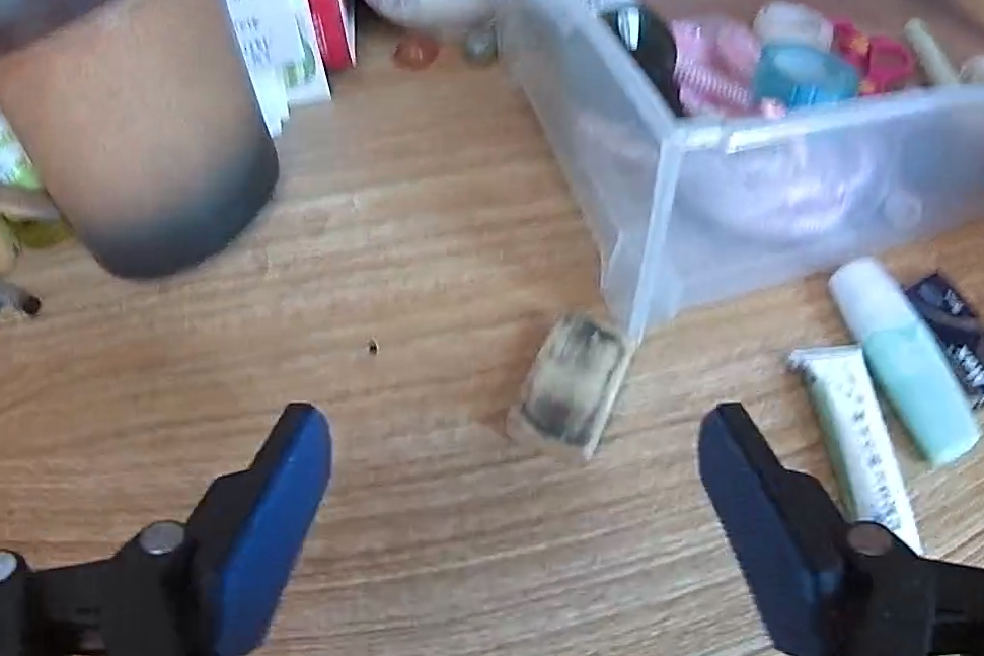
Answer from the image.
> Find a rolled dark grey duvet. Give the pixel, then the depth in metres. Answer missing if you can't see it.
missing
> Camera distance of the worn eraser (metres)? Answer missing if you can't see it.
Approximately 0.16 m
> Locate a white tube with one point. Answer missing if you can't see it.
(859, 440)
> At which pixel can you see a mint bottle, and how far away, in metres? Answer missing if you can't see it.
(910, 369), 0.15 m
